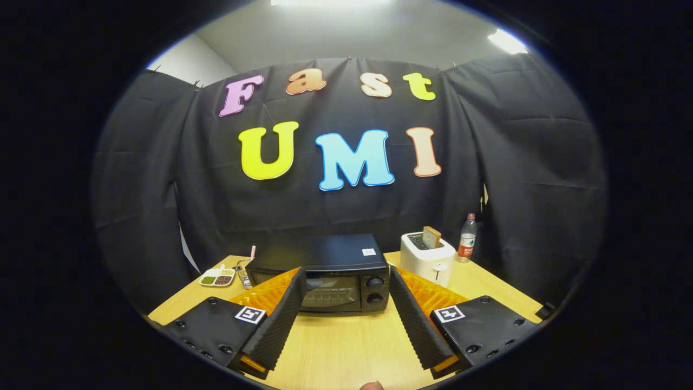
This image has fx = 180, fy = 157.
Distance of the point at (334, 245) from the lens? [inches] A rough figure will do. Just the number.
18

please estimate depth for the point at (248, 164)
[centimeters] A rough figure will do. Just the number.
80

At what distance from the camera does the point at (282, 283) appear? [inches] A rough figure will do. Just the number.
4

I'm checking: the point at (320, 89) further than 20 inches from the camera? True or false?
true

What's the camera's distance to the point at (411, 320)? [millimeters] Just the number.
77

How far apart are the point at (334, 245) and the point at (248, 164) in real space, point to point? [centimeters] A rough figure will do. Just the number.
69

